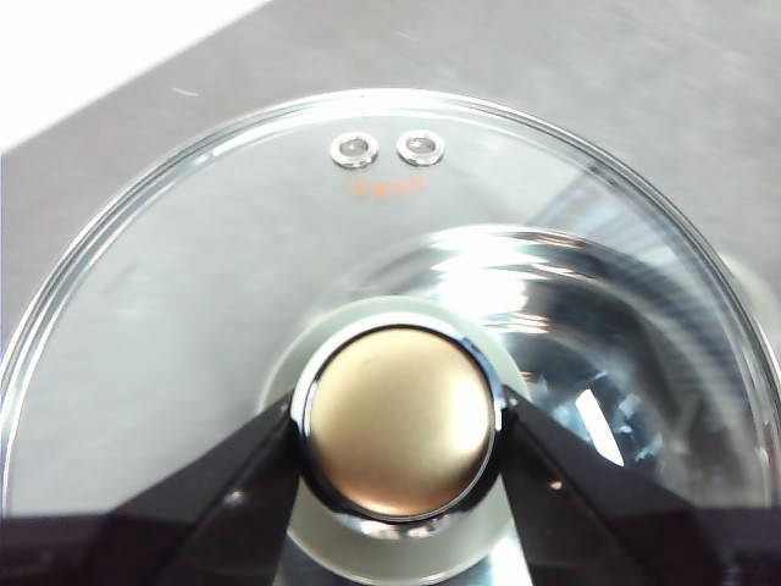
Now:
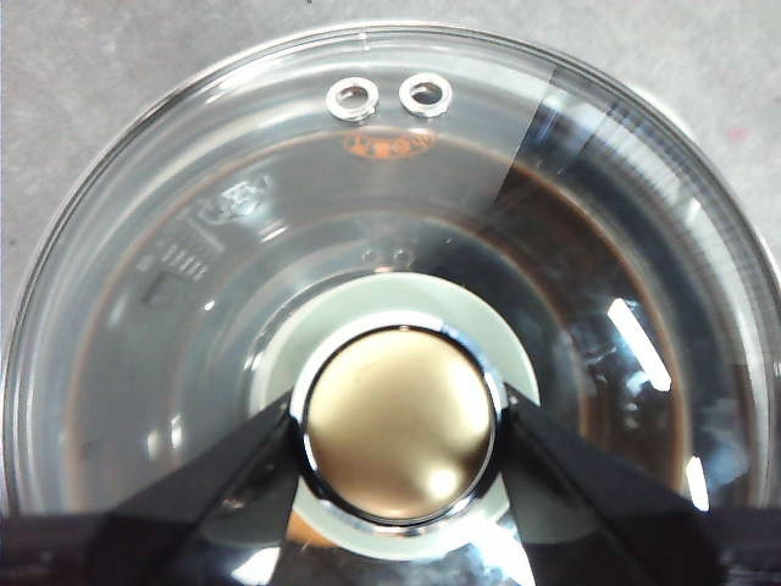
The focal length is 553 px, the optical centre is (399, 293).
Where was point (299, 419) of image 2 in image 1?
moved
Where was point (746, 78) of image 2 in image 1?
out of view
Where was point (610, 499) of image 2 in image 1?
on the gripper
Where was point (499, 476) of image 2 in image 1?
moved
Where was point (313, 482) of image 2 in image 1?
moved
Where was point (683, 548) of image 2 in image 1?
on the gripper
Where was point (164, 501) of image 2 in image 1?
on the gripper
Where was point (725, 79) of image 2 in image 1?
out of view
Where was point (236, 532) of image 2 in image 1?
on the gripper
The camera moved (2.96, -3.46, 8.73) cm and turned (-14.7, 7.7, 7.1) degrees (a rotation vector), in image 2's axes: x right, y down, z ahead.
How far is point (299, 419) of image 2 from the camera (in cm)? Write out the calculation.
Same point in image 1: it moved, so can't triangulate
Depth ≈ 12.8 cm
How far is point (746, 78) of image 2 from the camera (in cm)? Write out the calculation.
Same point in image 1: out of view, so can't triangulate
Depth ≈ 34.1 cm
